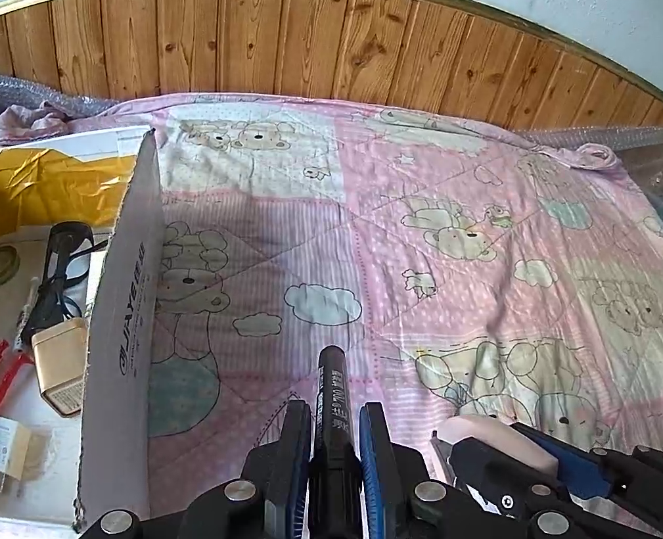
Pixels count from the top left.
[request] What distance is the spot at pixel (x=47, y=87) from the camera at? Measure in cm.
[reply] 49.1cm
[request] Estimate how far from the lens the spot at pixel (x=137, y=73) is. Measure in cm.
[reply] 52.8cm
[request] Work out how far the spot at pixel (x=35, y=85) is from the camera's viewpoint. Measure in cm.
[reply] 47.8cm
[request] Judging from the image, how far is the spot at pixel (x=47, y=87) from the spot at pixel (x=566, y=57)? Measure in cm.
[reply] 86.4cm
